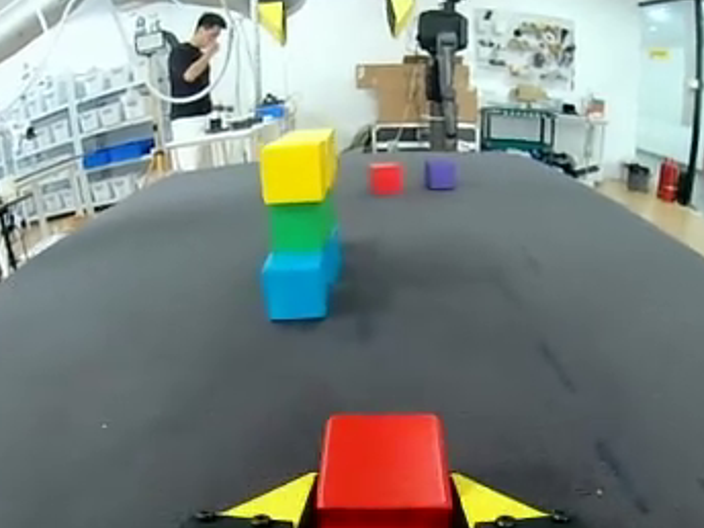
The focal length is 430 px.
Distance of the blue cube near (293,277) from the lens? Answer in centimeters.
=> 21.1 centimeters.
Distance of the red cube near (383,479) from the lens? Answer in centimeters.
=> 8.9 centimeters.
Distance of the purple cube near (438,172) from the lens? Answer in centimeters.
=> 47.4 centimeters.
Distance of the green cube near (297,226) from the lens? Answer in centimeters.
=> 21.7 centimeters.
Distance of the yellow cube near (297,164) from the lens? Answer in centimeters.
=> 19.5 centimeters.
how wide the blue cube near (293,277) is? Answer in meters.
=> 0.034 meters.
